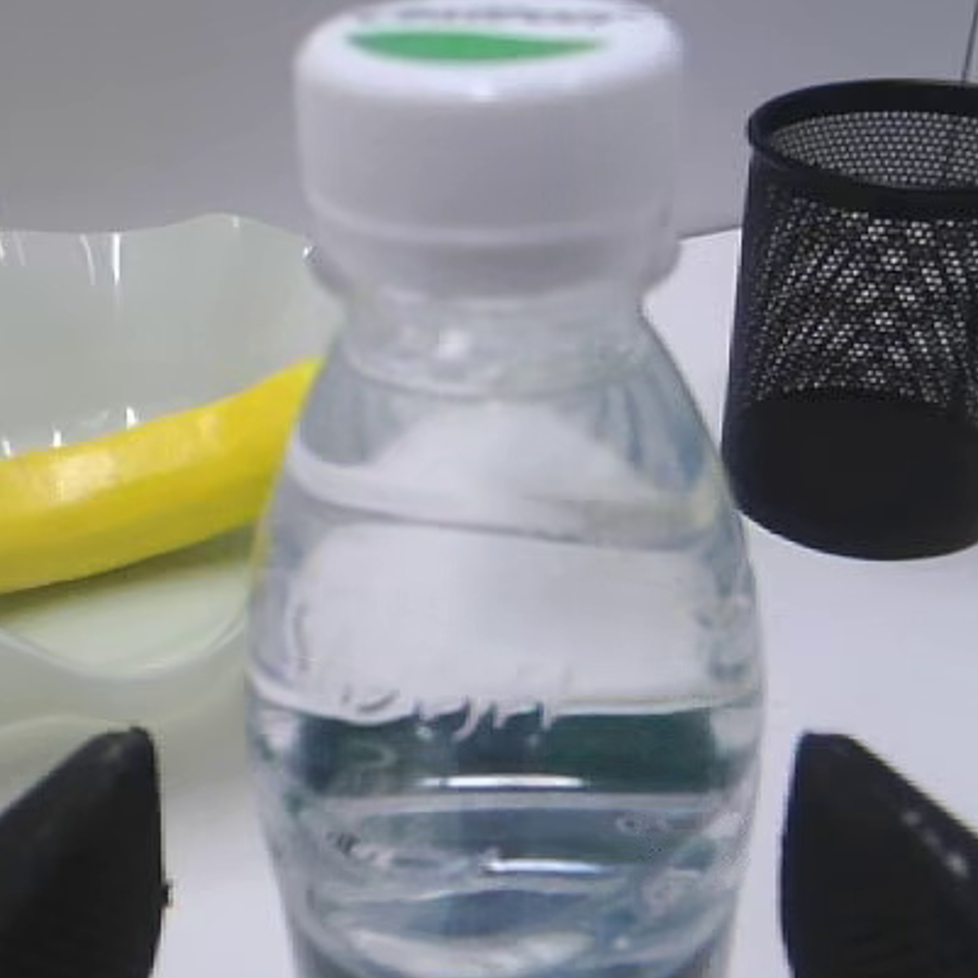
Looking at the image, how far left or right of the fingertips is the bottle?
0.7cm right
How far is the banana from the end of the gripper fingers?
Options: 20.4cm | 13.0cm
20.4cm
